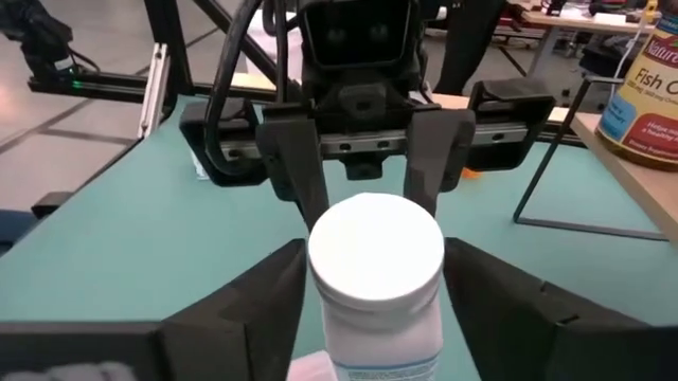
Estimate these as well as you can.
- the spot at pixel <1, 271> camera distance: 12 inches
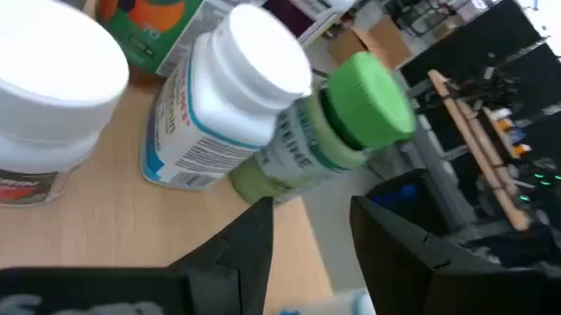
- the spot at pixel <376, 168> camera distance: 107 inches
